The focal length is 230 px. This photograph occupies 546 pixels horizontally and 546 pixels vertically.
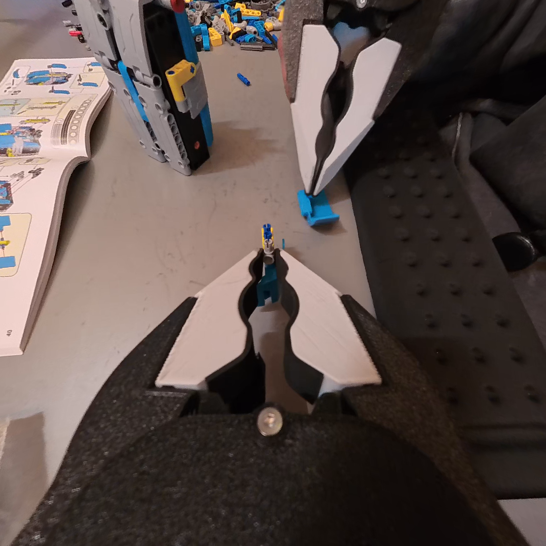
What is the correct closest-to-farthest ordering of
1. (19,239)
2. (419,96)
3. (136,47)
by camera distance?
(136,47), (19,239), (419,96)

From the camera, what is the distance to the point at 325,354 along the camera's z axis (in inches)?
2.80

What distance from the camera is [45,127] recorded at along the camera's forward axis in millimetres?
224

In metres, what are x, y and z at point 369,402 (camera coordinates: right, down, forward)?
(0.025, 0.033, 0.059)

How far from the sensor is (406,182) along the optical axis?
0.198 metres

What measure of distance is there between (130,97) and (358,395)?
242 mm

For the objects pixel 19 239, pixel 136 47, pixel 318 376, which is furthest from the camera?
pixel 19 239

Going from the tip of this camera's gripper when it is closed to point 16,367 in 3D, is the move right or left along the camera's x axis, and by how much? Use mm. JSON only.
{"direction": "left", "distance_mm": 168}

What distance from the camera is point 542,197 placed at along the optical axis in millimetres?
198

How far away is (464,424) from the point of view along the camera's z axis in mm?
126

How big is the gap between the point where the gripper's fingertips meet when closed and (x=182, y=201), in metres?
0.113

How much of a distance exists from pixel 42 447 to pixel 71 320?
0.245 feet

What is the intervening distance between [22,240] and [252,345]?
21.7cm

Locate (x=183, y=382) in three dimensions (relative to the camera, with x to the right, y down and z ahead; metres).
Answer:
(-0.025, 0.030, 0.064)

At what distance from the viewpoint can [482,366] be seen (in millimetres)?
138

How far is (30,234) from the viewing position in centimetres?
17.8

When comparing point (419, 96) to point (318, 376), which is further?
point (419, 96)

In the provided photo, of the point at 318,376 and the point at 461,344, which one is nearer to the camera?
the point at 318,376

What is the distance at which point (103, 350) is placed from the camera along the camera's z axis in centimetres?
15.6

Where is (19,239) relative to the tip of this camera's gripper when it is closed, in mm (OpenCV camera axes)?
(-195, -11, 24)

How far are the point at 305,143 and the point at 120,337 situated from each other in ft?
0.634

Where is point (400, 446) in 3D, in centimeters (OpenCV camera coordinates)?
(2.7, 3.6, 4.8)

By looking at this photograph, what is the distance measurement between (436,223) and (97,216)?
0.284 m

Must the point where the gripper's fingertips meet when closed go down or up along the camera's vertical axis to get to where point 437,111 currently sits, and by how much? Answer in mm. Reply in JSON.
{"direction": "up", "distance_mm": 192}

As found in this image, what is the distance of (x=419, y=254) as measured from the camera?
0.555ft

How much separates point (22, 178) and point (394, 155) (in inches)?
12.69
